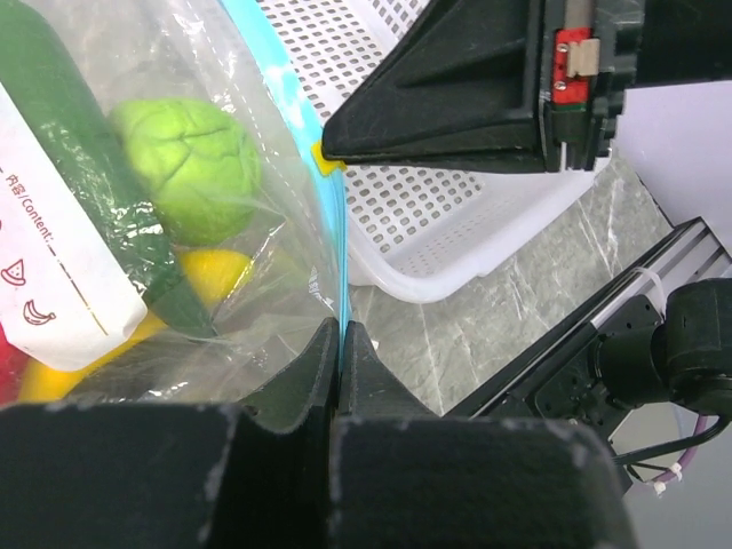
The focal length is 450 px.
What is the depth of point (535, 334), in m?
0.40
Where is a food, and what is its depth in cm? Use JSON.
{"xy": [41, 79], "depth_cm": 15.8}
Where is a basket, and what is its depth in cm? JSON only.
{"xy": [430, 229], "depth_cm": 38.1}
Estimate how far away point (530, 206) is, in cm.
30.1
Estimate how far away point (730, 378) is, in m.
0.28
